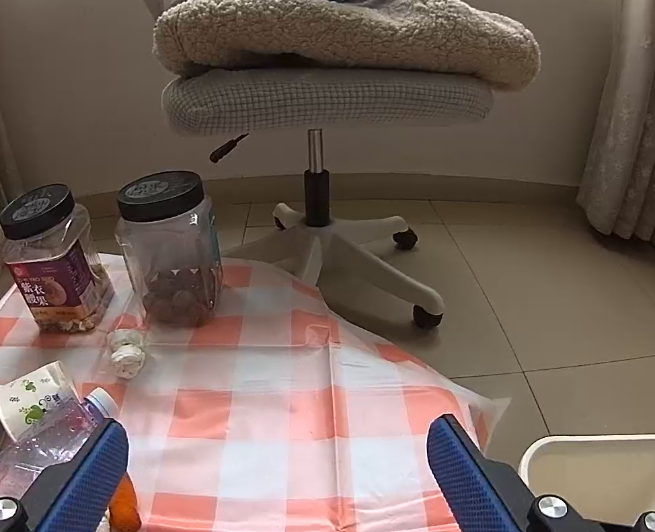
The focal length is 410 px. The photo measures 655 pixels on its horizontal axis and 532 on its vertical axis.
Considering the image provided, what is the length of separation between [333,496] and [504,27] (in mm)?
636

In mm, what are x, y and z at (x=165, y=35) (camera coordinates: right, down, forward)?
(-189, -293, 429)

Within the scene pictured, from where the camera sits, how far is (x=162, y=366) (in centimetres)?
40.2

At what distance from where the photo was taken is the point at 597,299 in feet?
3.107

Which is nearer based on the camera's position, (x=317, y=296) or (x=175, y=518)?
(x=175, y=518)

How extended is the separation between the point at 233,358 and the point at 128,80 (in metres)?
1.042

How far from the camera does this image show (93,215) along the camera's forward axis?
1290mm

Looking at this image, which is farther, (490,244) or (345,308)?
(490,244)

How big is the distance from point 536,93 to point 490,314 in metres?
0.818

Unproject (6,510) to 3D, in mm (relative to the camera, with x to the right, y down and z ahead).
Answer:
(-63, 48, 53)

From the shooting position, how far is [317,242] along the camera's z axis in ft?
2.755

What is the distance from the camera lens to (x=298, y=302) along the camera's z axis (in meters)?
0.493

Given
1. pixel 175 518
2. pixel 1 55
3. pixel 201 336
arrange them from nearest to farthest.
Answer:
pixel 175 518, pixel 201 336, pixel 1 55

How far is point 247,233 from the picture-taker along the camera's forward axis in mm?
1182

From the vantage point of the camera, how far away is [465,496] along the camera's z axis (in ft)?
0.280

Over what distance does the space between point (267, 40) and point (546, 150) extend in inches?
47.23

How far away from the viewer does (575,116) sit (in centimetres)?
120.7

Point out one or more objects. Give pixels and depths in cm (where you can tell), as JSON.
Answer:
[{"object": "swivel chair", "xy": [327, 96], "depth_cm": 46.0}, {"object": "paper cup", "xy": [35, 399], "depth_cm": 30.0}, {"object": "white paper wad", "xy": [127, 348], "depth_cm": 36.9}, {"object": "orange wrapper", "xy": [126, 506], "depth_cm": 25.4}, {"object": "clear plastic bottle", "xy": [45, 452]}]
